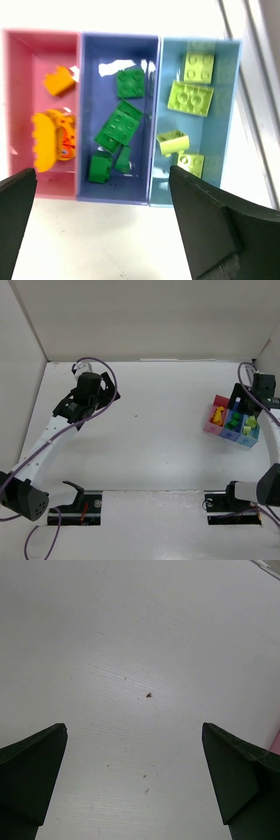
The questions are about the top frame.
(1) Tell me if the orange-yellow brick seen at column 59, row 80 would slide into a 23 mm opening without touching the sides.
Solution: No
(2) How far back from the lens is the light blue bin seen at column 226, row 140? Use millimetres.
Solution: 228 mm.
(3) Find the depth of the pink bin seen at column 18, row 99. Use millimetres.
Solution: About 249 mm from the camera.
